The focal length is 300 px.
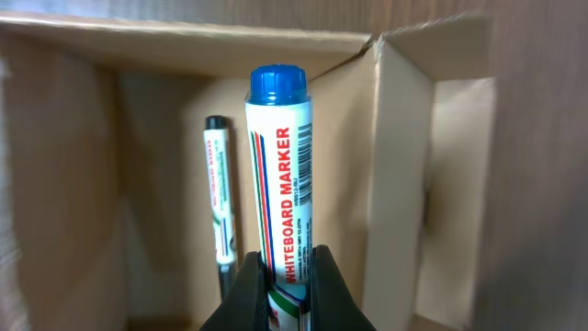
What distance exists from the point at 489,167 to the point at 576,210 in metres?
0.103

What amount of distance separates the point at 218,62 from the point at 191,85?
0.053 meters

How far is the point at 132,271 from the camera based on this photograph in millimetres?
209

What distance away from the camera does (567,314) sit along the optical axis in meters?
0.284

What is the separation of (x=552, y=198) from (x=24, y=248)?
1.201 ft

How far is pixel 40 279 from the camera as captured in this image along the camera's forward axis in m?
0.124

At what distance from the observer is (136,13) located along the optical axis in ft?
0.614

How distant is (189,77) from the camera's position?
7.71 inches

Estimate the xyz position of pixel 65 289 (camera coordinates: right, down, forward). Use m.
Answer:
(-0.108, 0.060, 0.141)

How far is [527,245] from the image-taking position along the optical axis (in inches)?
10.42

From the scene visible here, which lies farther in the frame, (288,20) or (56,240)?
(288,20)

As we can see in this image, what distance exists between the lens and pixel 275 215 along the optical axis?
72mm

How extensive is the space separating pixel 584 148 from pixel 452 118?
0.478 feet

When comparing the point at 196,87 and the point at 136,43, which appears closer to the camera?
the point at 136,43

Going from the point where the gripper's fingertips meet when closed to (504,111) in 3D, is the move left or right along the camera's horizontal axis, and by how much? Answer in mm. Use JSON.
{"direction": "right", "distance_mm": 175}

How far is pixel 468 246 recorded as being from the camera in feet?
0.831

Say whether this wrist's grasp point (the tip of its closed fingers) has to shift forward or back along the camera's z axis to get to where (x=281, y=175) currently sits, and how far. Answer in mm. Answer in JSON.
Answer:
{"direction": "back", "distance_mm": 27}

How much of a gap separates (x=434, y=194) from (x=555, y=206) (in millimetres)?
125

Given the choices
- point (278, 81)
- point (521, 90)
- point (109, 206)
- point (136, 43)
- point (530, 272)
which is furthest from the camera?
point (530, 272)

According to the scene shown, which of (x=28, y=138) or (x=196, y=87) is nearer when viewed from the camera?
(x=28, y=138)

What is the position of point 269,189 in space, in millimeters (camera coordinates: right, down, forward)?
(-5, 6, 70)

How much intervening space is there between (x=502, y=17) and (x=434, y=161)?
12.4 cm

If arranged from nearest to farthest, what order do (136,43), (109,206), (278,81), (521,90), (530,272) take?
(278,81) < (136,43) < (109,206) < (521,90) < (530,272)

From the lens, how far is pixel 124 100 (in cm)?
19.2

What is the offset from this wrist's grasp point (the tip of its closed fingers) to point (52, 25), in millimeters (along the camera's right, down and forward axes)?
(-82, -83, 8)

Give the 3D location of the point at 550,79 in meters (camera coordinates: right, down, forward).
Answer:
(0.214, -0.070, 0.243)

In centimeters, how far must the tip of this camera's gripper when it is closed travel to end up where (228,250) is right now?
11.9
